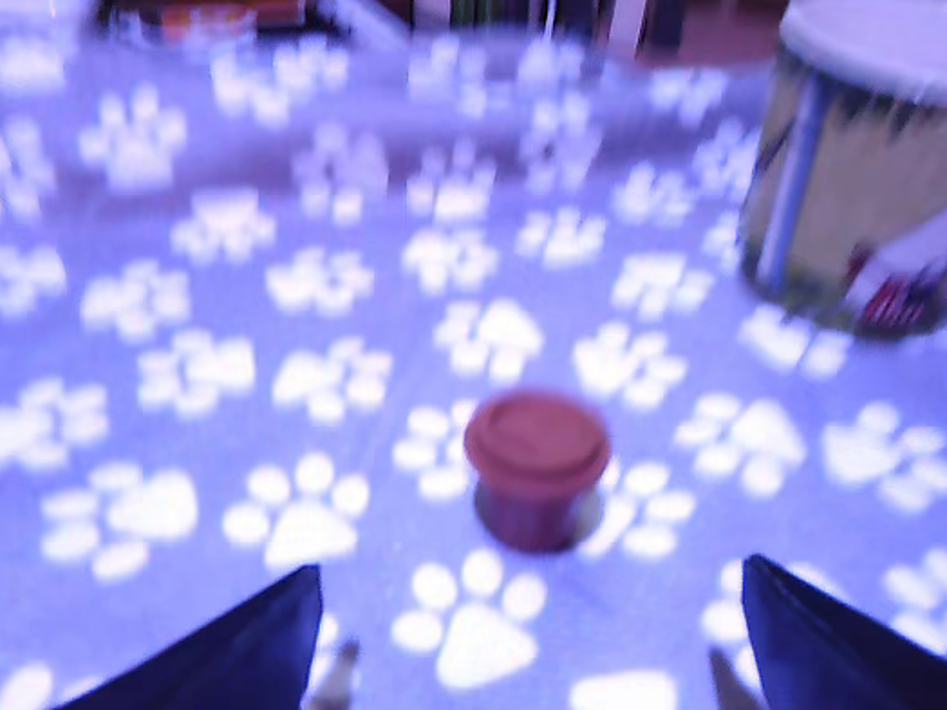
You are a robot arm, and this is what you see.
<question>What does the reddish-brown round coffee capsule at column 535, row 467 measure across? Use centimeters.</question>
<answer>2.8 cm</answer>
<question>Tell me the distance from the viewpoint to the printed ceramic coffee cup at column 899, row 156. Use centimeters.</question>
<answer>20.6 cm</answer>
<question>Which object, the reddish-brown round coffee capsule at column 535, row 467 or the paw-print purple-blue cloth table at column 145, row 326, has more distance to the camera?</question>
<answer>the paw-print purple-blue cloth table</answer>
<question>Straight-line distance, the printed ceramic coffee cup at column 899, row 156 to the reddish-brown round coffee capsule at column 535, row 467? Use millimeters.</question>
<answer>127 mm</answer>
